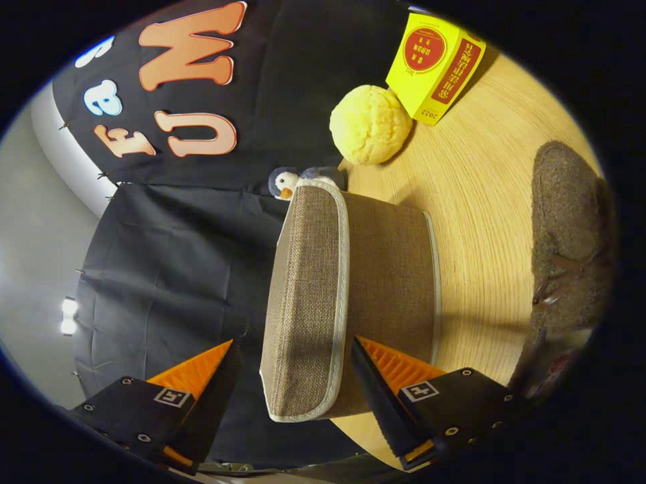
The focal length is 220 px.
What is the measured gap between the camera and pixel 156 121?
0.51 meters

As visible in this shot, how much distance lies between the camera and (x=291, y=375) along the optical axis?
12.4 cm

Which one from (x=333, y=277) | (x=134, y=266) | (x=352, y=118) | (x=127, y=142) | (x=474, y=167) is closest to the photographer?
(x=333, y=277)

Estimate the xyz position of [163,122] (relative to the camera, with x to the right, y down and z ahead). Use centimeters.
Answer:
(-55.2, -51.7, 52.2)

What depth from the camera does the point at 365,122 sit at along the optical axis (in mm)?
285

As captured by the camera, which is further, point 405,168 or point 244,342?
point 244,342

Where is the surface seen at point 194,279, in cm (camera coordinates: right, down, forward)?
(-61.5, 20.8, 91.7)

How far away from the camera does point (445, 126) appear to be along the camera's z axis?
0.780 feet

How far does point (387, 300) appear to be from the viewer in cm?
20.4

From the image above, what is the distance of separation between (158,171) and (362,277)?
1221 millimetres

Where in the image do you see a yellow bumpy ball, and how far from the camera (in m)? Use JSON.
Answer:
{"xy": [370, 124], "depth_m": 0.285}

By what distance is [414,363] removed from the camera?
0.330 ft

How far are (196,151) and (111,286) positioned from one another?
98.6 cm

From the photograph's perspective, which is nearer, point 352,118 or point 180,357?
point 352,118

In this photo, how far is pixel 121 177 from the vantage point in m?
0.89

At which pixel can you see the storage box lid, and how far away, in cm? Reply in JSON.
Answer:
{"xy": [307, 302], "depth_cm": 14.7}

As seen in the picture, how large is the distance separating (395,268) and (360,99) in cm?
29.3

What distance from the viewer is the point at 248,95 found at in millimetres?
472

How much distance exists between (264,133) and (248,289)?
0.76 metres

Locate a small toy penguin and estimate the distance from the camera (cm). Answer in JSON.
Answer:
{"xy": [286, 183], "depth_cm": 53.0}

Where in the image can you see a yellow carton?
(435, 64)
